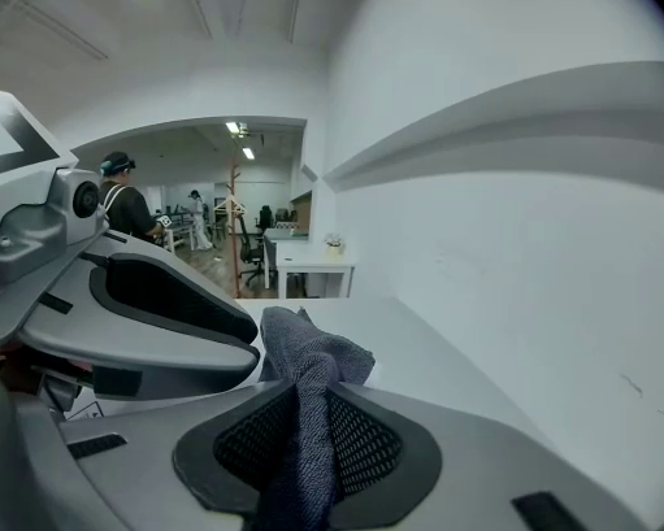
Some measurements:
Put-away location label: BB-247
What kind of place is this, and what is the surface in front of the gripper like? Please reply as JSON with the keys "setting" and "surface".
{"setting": "indoor workspace with white walls", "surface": "plain white surface"}
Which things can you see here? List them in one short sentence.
I can see grey gripper parts, a dark cloth, a white table, an office chair, a wooden coat stand with hangers, a small potted plant and people wearing headgear.
In this picture, how far from the camera is the point at 335,353, in m? Digits only.
0.116
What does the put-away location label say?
The put-away location label is BB-247.
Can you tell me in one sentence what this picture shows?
A grey robotic gripper holds a dark blue-grey cloth over a white surface beside a white wall, with people wearing headgear in a room beyond an opening.
Could you estimate how far the cloth seen at 309,353 is from the camera, in m? Digits only.
0.109
